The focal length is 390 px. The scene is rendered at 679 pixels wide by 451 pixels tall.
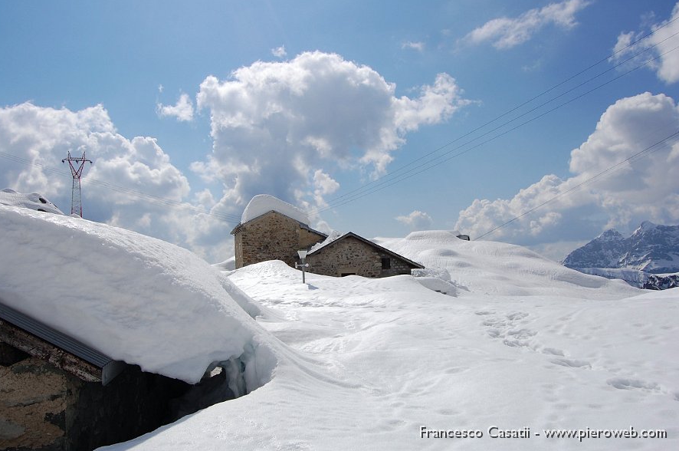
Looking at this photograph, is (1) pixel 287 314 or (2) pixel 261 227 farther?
(2) pixel 261 227

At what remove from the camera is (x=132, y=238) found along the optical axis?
19.1 ft

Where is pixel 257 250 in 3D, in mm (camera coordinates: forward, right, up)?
(29451, -6112, -1895)

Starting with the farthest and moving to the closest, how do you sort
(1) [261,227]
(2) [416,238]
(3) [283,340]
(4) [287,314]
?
(2) [416,238] → (1) [261,227] → (4) [287,314] → (3) [283,340]

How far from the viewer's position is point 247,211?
3110 cm

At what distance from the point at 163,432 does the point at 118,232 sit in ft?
10.6

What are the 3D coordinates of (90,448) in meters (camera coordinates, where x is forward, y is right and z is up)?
(4.48, -2.84, -2.55)

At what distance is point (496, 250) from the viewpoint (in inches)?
1651

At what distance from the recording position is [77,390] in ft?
14.4

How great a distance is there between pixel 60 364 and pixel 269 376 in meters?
2.37

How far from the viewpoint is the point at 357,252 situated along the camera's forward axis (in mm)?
24528

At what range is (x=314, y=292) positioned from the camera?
15.6 metres

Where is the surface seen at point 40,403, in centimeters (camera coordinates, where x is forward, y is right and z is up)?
(422, -323, -192)

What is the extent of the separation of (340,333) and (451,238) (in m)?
39.5

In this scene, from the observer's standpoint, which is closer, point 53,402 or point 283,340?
point 53,402

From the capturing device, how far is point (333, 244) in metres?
24.7

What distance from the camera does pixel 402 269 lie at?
80.4 feet

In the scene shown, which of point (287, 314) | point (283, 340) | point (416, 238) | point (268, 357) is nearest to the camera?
point (268, 357)

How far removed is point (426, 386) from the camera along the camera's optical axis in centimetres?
552

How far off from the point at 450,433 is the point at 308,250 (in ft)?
84.5

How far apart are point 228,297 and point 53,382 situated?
3.02 m

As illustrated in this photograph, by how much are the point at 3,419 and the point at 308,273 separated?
1794 centimetres

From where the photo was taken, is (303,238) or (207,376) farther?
(303,238)
